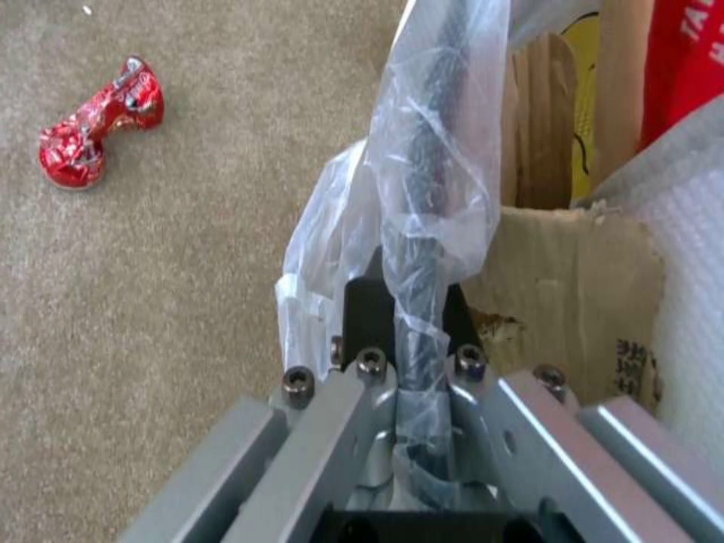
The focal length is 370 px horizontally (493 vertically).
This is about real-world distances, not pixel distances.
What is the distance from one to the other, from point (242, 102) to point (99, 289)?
0.216m

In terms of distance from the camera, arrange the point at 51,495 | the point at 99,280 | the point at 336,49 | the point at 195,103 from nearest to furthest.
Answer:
the point at 51,495 → the point at 99,280 → the point at 195,103 → the point at 336,49

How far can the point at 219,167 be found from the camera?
0.406 m

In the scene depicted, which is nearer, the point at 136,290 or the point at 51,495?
the point at 51,495

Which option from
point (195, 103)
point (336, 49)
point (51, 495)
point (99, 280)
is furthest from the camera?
point (336, 49)

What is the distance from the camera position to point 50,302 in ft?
1.115

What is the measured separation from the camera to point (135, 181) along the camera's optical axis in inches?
15.20

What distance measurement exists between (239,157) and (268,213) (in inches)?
2.49

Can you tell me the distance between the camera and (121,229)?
1.211 feet

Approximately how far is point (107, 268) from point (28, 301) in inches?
2.68

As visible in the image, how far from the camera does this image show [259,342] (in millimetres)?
360

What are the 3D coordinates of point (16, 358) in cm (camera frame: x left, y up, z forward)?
(30.6, -5.8, 32.2)

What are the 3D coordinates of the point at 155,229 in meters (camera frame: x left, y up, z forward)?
(0.212, 0.033, 0.375)

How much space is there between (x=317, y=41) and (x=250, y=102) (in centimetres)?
11.6

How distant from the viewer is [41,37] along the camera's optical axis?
419 mm

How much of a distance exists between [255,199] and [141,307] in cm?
13.8

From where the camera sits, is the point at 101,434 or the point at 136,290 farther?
the point at 136,290

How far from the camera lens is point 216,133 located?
0.419 metres

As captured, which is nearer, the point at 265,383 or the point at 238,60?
the point at 265,383

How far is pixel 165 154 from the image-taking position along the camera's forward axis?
0.401 meters

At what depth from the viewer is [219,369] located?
34.6 centimetres

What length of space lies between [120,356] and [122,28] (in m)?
0.306

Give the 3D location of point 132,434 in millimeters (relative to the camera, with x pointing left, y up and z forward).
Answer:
(202, -107, 319)
